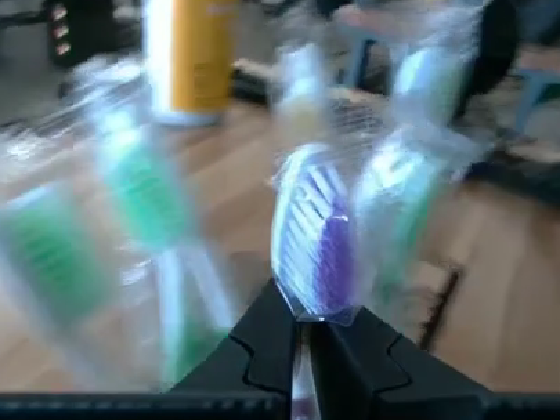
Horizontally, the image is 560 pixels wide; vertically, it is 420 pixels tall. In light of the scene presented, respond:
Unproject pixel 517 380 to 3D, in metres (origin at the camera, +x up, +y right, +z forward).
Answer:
(-0.117, 0.162, 0.310)

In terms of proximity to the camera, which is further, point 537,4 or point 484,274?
point 484,274

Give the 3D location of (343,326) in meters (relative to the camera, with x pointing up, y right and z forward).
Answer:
(-0.020, 0.011, 0.077)

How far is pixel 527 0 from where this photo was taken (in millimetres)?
311

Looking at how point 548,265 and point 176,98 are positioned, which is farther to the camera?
point 176,98

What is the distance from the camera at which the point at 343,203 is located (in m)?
0.091

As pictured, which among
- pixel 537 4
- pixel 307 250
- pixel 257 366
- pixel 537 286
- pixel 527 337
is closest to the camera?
pixel 257 366

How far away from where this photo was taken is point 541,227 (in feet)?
1.635

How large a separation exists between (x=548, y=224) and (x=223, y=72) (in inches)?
16.65

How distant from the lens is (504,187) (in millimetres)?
561

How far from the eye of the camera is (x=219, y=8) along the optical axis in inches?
20.71

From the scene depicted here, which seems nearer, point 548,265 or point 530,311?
point 530,311

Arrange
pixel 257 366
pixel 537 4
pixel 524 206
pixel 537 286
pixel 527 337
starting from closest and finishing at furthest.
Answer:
pixel 257 366, pixel 537 4, pixel 527 337, pixel 537 286, pixel 524 206

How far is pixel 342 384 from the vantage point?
0.227 feet

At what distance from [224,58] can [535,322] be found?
0.446 metres

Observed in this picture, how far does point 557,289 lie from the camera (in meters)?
0.406

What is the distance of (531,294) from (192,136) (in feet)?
1.357

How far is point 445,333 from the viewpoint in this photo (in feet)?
1.108

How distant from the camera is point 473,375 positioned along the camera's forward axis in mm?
308

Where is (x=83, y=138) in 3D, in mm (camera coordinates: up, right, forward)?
(85, -236, 525)

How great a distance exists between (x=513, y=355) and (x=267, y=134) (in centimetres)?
40.1

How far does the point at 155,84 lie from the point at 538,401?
0.593m

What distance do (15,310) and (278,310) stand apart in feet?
0.931
